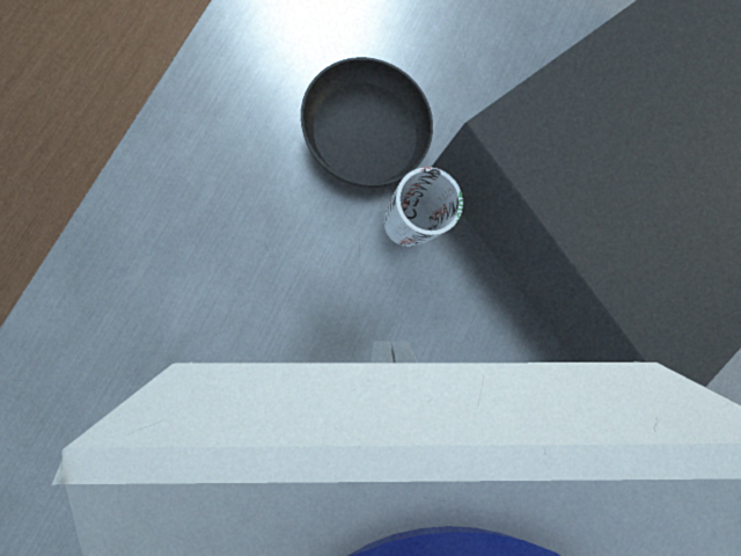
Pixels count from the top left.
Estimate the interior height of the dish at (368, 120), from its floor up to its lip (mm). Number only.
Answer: 14
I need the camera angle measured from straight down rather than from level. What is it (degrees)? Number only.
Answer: 9
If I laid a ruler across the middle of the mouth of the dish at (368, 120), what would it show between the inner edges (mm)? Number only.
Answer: 84
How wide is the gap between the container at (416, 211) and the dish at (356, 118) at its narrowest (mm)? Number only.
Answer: 7
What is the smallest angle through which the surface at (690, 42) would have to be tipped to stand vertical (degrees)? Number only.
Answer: 90
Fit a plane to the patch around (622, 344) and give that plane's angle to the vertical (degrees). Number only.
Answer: 1
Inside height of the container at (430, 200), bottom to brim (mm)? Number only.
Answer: 43
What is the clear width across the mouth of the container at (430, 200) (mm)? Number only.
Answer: 34
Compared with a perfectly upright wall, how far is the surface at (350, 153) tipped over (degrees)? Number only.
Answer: 90
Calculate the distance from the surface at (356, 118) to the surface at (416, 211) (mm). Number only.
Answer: 77
